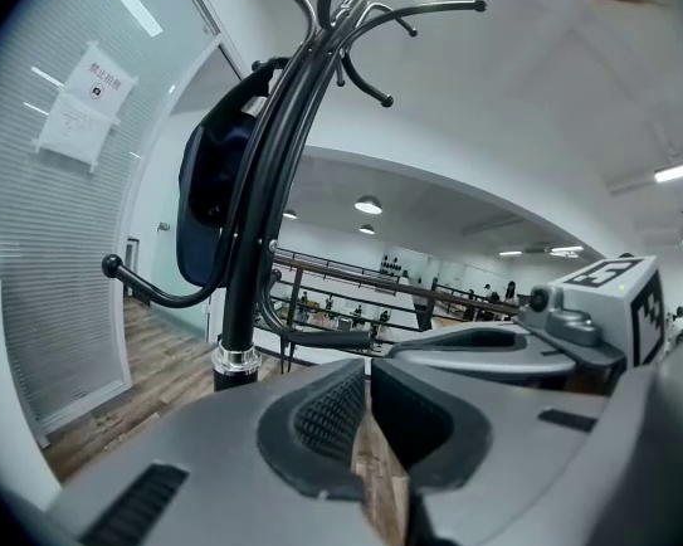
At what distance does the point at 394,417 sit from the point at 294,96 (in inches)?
10.66

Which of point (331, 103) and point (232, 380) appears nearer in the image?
point (232, 380)

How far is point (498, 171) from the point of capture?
4.827 ft

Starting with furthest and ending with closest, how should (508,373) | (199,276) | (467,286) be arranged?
(467,286)
(199,276)
(508,373)

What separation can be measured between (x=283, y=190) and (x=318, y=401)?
0.16 m

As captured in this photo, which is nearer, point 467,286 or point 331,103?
point 331,103

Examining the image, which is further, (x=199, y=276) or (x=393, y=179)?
(x=393, y=179)

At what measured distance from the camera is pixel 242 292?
0.554 feet

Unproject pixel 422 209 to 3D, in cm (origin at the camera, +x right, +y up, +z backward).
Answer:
(152.3, 121.6, -327.4)

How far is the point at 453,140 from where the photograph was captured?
148.3 cm

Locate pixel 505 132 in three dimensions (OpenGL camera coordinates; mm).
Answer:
(1864, 1637, -1378)

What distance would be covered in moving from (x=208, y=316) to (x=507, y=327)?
2109mm

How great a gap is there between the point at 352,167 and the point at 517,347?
3.23 metres

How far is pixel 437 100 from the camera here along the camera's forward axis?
55.95 inches

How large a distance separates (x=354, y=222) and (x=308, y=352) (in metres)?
3.11

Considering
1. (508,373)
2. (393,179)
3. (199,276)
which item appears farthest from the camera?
(393,179)

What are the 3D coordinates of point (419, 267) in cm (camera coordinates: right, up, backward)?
(199.7, 13.4, -458.5)

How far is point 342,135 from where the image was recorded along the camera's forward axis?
1589 mm

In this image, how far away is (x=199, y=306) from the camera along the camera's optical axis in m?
1.64

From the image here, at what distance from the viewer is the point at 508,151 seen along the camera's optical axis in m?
1.42

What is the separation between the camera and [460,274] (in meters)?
4.47

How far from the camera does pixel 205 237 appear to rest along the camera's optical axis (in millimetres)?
153

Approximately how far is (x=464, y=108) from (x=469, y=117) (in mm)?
123
